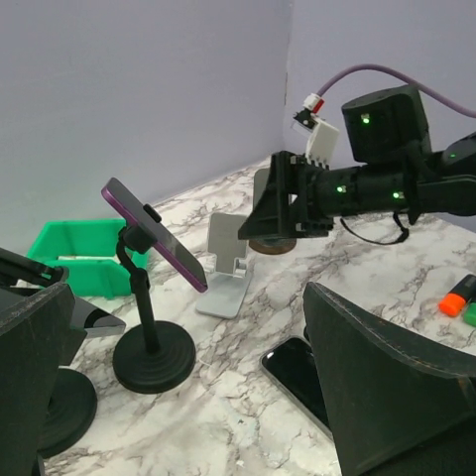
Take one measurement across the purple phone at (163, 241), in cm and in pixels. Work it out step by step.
Actual size ≈ 14.4 cm
Endpoints: (106, 184), (206, 284)
Size in the image = √((206 - 106)² + (284 - 184)²) = 141 px
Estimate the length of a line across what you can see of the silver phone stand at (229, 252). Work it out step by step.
Actual size ≈ 15.4 cm
Endpoints: (219, 316), (236, 215)
Size in the image = √((236 - 219)² + (316 - 215)²) = 102 px
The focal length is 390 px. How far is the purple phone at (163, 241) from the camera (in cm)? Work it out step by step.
Distance = focal length × actual size / size in the image = 390 × 14.4 / 141 = 39.8 cm
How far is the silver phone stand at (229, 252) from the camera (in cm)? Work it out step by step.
Distance = focal length × actual size / size in the image = 390 × 15.4 / 102 = 58.9 cm
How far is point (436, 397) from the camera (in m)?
0.07
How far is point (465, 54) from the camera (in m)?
0.66
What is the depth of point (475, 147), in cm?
34.4
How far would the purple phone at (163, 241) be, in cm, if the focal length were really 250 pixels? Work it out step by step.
Distance = focal length × actual size / size in the image = 250 × 14.4 / 141 = 25.5 cm
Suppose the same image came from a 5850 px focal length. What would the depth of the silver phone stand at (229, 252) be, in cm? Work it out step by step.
Distance = focal length × actual size / size in the image = 5850 × 15.4 / 102 = 883.2 cm
